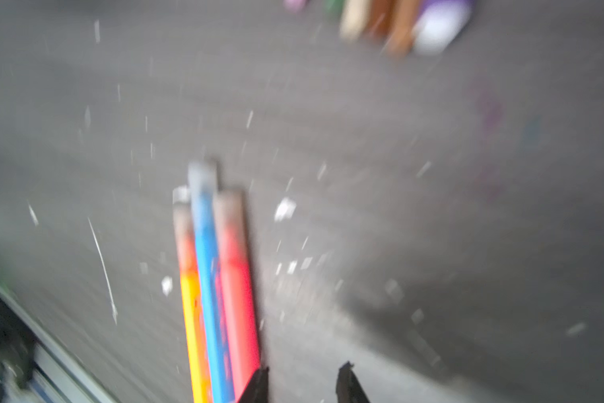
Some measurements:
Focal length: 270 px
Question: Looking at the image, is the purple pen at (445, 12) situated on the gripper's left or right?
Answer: I'm going with right.

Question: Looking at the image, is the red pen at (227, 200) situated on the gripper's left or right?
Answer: I'm going with left.

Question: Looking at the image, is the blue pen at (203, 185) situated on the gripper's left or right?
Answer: I'm going with left.

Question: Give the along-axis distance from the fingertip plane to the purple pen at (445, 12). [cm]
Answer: That'd be 5.0 cm.

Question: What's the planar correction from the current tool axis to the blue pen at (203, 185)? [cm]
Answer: Aligning the claw with the blue pen at (203, 185) in gripper coordinates takes 5.5 cm to the left and 4.1 cm up.

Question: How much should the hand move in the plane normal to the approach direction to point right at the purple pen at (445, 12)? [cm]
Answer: It's 4.9 cm to the right and 10.8 cm up.

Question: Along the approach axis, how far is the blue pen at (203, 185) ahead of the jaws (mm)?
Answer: Approx. 82 mm.

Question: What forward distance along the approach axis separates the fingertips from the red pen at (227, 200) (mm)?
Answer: 71 mm more.

